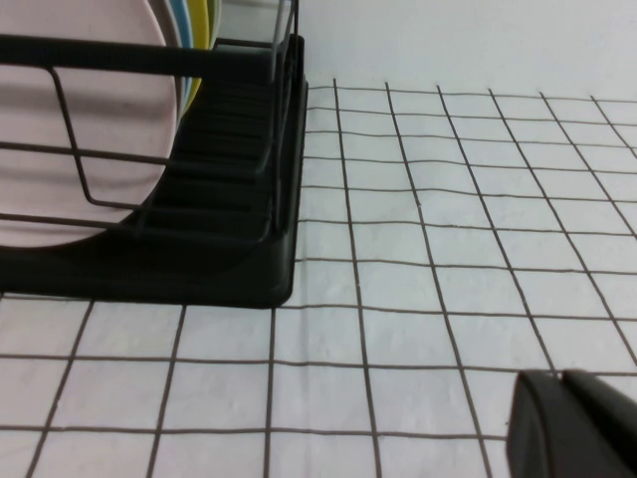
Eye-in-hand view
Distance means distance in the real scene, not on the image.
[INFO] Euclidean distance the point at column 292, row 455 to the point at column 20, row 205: 20.6 cm.
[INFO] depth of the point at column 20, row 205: 34.4 cm.
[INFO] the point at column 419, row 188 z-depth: 46.7 cm.
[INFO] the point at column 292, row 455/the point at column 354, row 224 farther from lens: The point at column 354, row 224.
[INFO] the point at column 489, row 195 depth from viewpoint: 46.9 cm.
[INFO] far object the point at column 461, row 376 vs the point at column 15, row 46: The point at column 461, row 376.
